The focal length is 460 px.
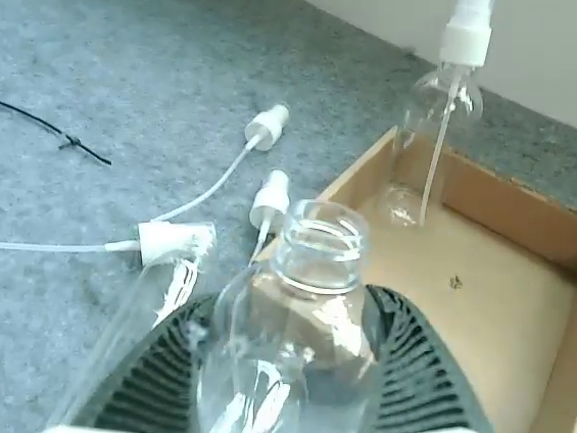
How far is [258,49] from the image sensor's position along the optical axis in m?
0.434

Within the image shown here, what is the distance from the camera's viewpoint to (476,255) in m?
0.288

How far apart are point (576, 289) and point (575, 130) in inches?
7.41

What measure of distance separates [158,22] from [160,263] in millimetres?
288

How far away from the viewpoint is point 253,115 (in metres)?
0.365

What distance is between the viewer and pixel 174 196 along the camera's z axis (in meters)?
0.299

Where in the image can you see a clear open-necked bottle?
(319,256)

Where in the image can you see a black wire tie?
(70, 139)

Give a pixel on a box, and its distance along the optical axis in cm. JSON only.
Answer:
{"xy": [463, 318], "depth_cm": 25.6}

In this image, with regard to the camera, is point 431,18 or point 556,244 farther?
point 431,18

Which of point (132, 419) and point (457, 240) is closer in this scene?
point (132, 419)

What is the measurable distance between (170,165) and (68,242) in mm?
83

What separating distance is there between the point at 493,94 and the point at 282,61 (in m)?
0.201

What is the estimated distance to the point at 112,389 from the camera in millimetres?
84

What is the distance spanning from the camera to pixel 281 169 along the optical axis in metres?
0.322

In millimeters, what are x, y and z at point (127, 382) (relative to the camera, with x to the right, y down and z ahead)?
(-30, 31, 87)

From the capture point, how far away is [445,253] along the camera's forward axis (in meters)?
0.287

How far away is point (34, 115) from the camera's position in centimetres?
33.8

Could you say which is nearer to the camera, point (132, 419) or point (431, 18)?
point (132, 419)

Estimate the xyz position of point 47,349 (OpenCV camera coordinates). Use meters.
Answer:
(-0.114, 0.063, 0.225)
